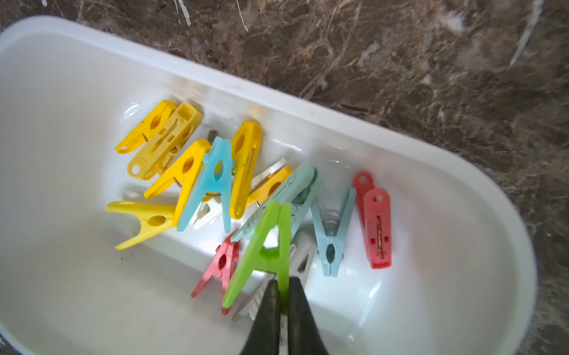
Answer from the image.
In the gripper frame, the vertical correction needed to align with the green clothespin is 24 mm up.
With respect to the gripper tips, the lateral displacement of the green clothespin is 9 mm to the left.
